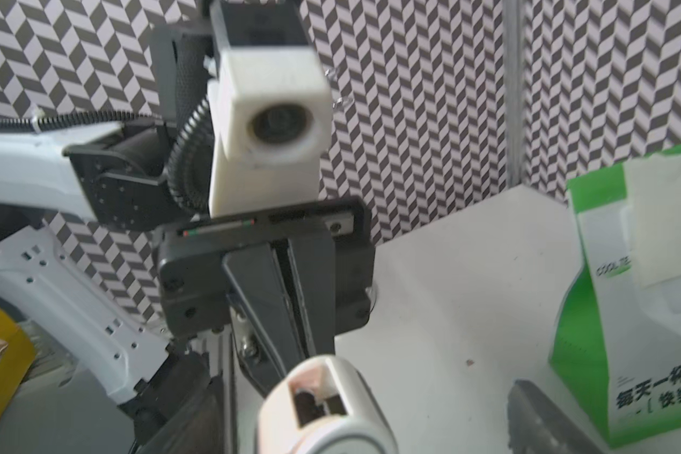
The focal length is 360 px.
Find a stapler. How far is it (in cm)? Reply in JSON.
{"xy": [329, 436], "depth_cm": 7.4}
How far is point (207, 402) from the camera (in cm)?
8.5
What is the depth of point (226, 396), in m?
0.526
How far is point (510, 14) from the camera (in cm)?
70.6
